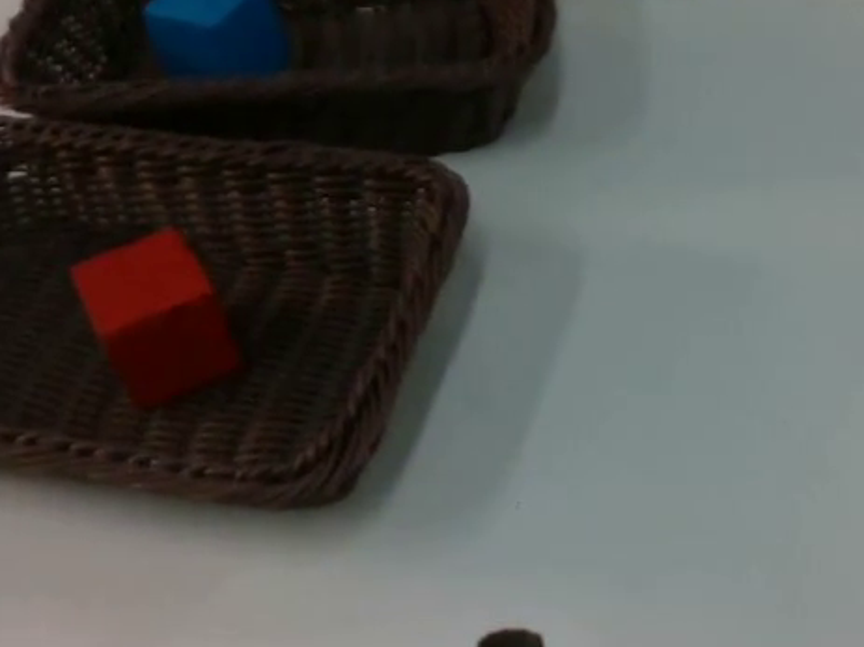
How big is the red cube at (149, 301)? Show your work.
Actual span: about 6.8 cm
Edges: (126, 247), (189, 390)
Span in the image = sqrt((189 - 126)^2 + (390 - 247)^2) = 156 px
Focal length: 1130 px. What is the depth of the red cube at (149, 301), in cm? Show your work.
Depth = focal length * actual span / span in the image = 1130 * 6.8 / 156 = 49.3 cm
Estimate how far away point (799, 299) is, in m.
0.542
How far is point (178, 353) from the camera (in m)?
0.495
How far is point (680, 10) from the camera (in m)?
0.712
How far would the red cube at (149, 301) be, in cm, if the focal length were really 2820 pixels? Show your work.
Depth = focal length * actual span / span in the image = 2820 * 6.8 / 156 = 122.9 cm
